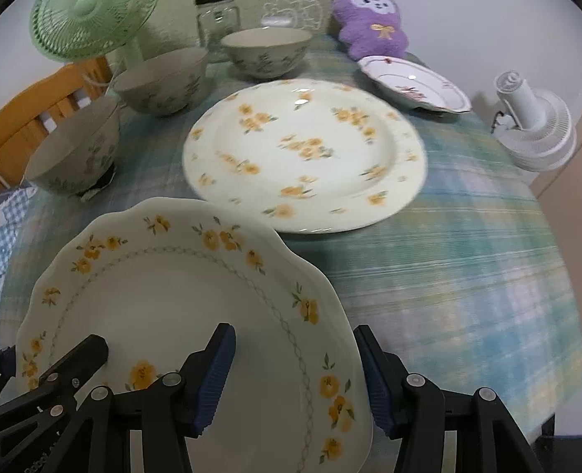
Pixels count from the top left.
What is the depth value of point x=304, y=140? Use m.
Answer:
About 0.234m.
Point x=119, y=227 or point x=200, y=406, farther from camera?
Answer:
Point x=119, y=227 is deeper.
How far does the camera sit from point x=108, y=304? Use m.
Answer:
0.124m, roughly.
Say which is nearer to the lens: point x=469, y=77 or point x=151, y=441.
Answer:
Point x=151, y=441, it seems.
what is distance of point x=188, y=61 to the camera
Use m.
Answer:
0.266m from the camera.
